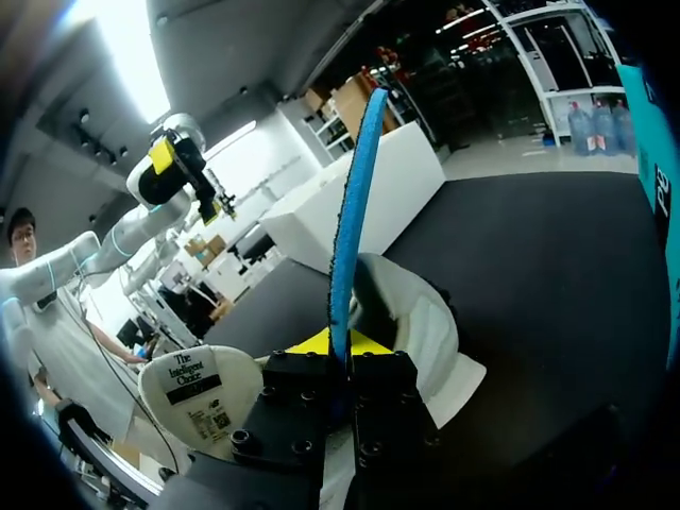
Find out if the point at [325, 306] is farther than 6 inches from the camera

Yes.

How far does the point at [262, 316] lie from the point of view of this shot in inches?

17.4

Compute the norm of the vector from the point at [293, 104] to the point at [262, 316]. In inches, please.

207.7

